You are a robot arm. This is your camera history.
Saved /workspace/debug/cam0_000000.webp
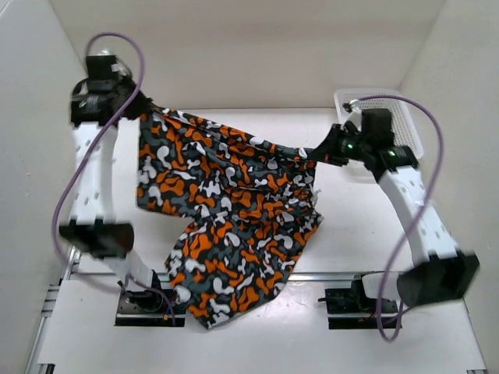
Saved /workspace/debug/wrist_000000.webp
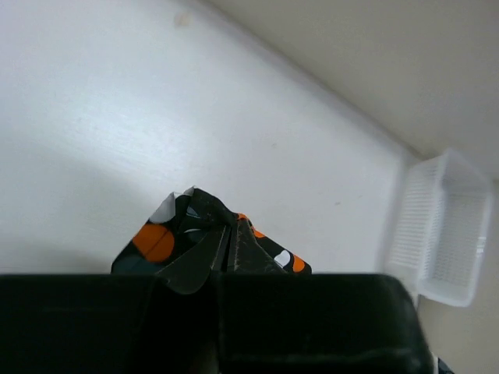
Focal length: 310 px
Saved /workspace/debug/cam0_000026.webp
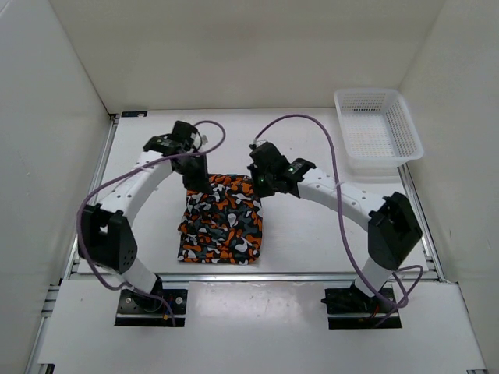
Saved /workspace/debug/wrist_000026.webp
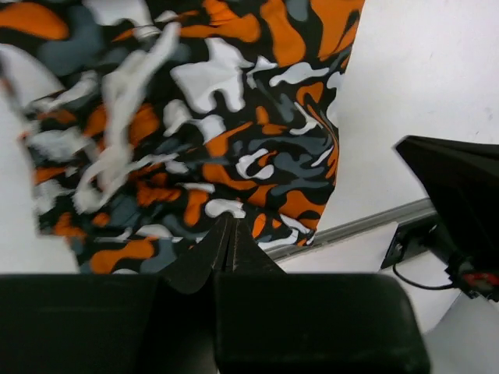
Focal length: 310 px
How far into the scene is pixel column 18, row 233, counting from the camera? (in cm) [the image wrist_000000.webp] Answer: ~39.8 cm
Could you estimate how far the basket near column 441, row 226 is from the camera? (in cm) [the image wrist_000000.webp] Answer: ~86.8 cm
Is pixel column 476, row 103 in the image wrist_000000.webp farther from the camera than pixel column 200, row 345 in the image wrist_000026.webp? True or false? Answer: true
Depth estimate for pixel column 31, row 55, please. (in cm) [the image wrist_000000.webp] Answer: ~40.0 cm
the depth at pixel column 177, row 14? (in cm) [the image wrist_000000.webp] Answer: ~49.0 cm
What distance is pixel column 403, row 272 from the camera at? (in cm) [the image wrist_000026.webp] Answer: ~62.2 cm
